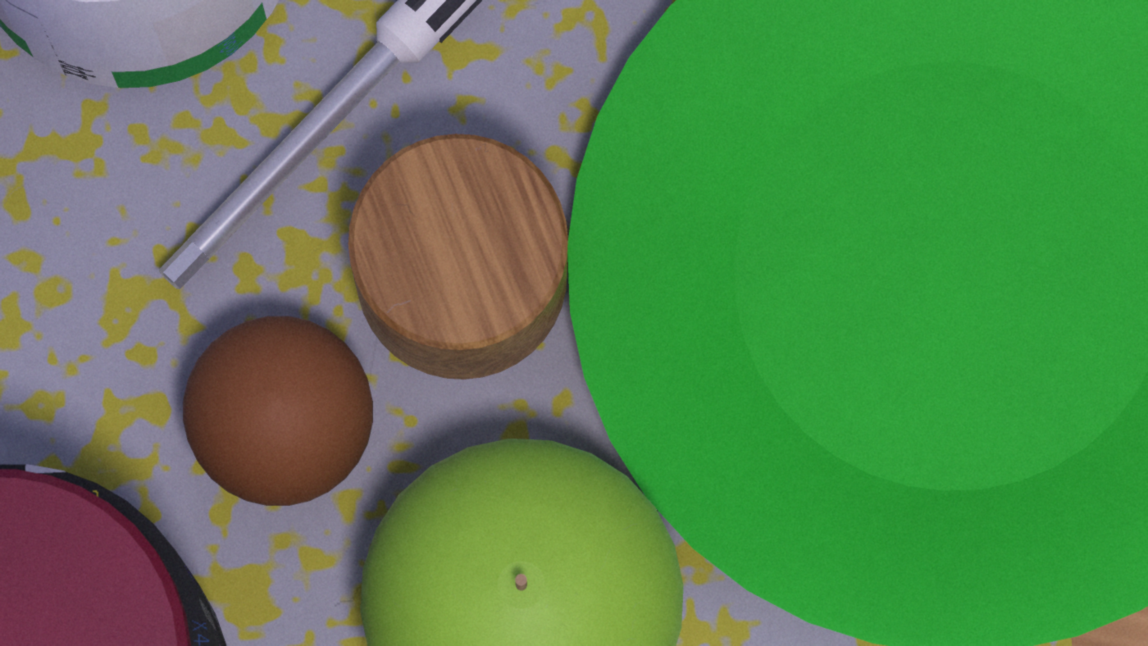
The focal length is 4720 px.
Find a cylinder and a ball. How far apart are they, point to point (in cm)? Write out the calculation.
Cylinder: at (459, 256), depth ≈ 104.2 cm
Ball: at (278, 411), depth ≈ 104.0 cm
Offset in the image plane ≈ 5.3 cm
Depth offset = 104.2 - 104.0 = 0.2 cm
Total distance = √(offset in the image plane² + depth offset²) = √(5.3² + 0.2²) = 5.3 cm
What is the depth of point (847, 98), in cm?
109.1
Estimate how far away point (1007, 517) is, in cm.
107.2
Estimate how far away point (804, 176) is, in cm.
108.8
